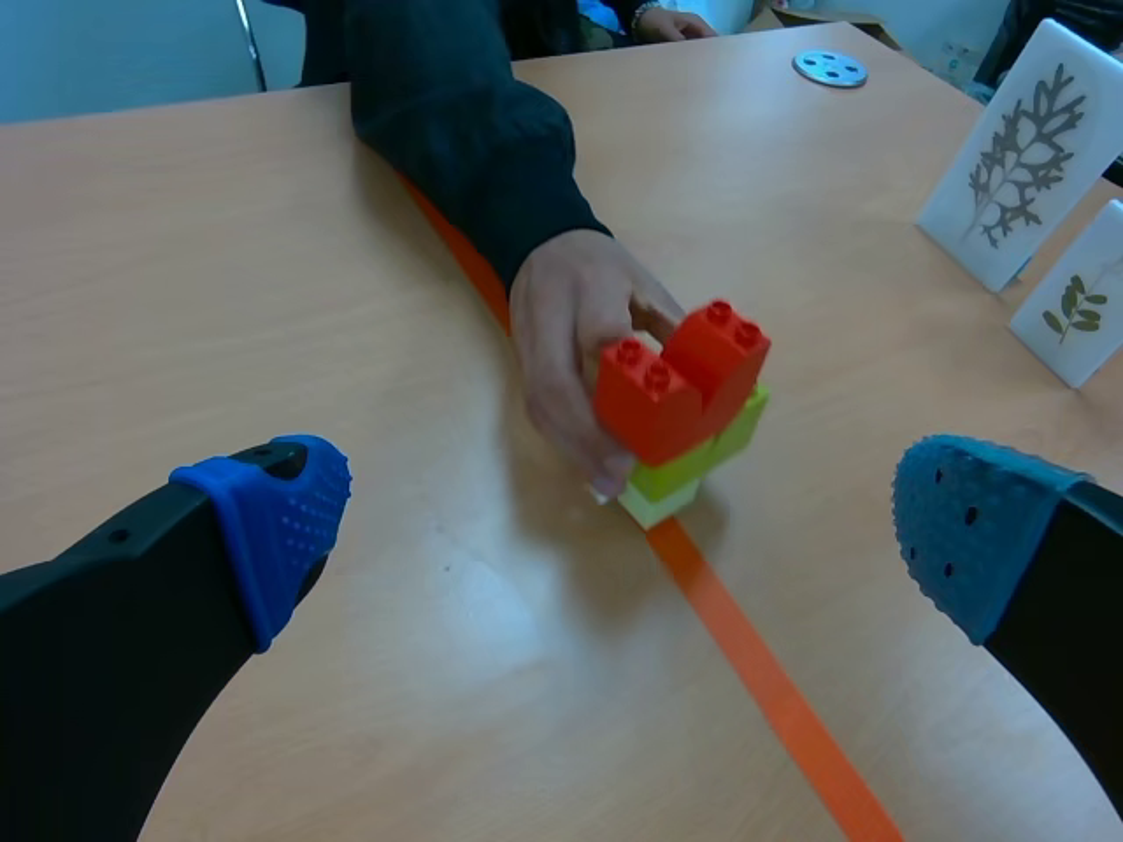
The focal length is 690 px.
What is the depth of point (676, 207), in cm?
47.8
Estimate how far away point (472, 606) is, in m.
0.294
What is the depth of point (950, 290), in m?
0.456
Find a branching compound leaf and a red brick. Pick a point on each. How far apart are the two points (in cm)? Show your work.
Branching compound leaf: pixel (1022, 148), depth ≈ 43.8 cm
Red brick: pixel (688, 371), depth ≈ 25.7 cm
Offset in the image plane ≈ 29.4 cm
Depth offset = 43.8 − 25.7 = 18.1 cm
Distance = √(offset in the image plane² + depth offset²) = √(29.4² + 18.1²) = 34.5 cm
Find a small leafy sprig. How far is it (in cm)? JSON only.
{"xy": [1080, 314], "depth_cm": 40.5}
